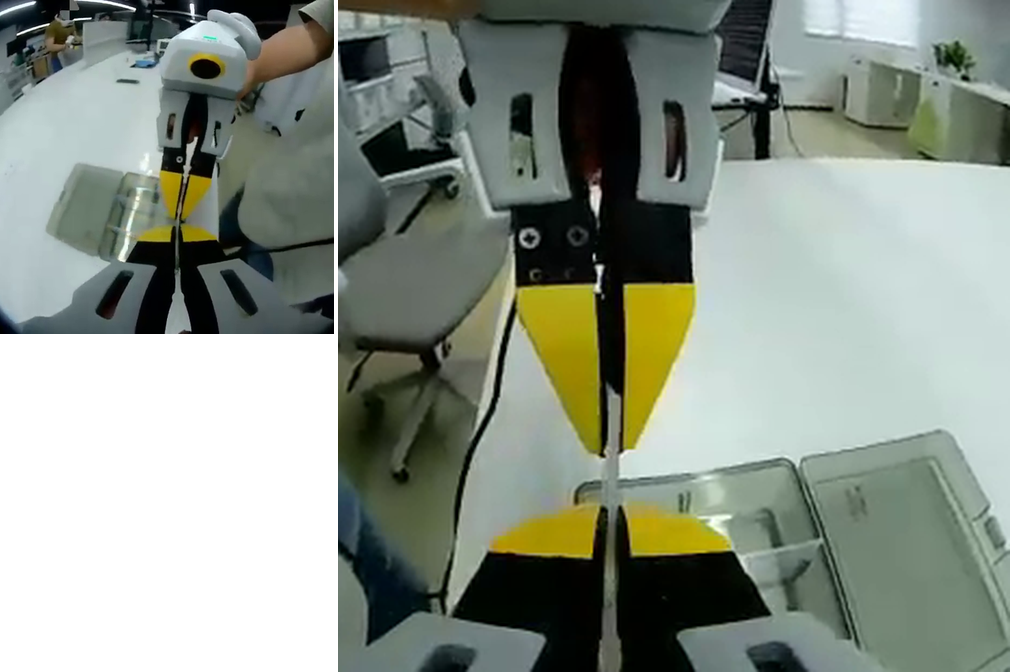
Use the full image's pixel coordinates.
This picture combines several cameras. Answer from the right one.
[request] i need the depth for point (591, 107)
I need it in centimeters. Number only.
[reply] 14.2
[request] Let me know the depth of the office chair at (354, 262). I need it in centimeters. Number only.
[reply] 101.9
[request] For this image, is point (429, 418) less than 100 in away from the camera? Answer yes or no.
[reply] Yes
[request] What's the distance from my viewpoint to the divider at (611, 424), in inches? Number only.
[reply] 4.8
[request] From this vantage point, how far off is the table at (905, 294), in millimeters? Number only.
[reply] 437
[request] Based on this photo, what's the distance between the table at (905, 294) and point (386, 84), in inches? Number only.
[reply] 107.9
